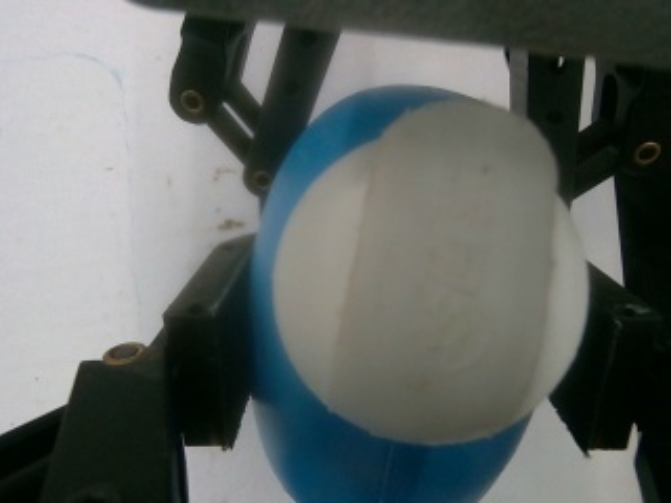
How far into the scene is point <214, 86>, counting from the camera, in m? 0.092
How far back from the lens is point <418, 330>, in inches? 2.3
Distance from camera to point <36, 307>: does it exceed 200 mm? Yes
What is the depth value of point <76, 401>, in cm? 6.2
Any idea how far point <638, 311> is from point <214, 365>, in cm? 6.9
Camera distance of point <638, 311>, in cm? 7.2
